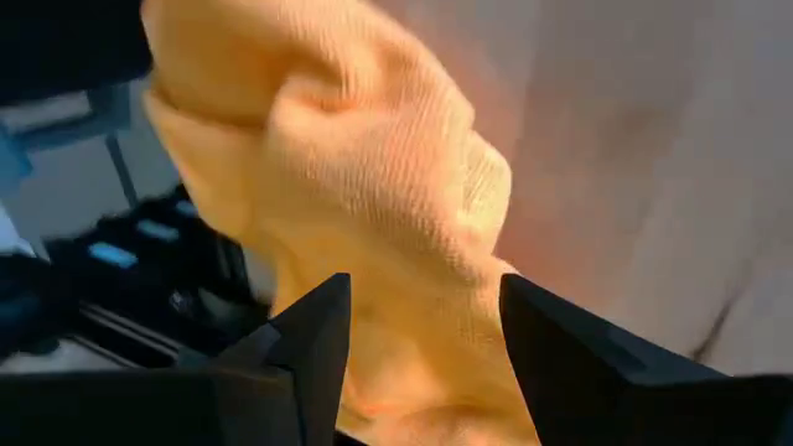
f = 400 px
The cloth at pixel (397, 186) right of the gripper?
Nope.
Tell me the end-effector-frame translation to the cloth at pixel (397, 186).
Left by 1.1 centimetres, up by 2.6 centimetres and forward by 1.5 centimetres.
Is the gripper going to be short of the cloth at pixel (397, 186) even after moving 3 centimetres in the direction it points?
Nope.
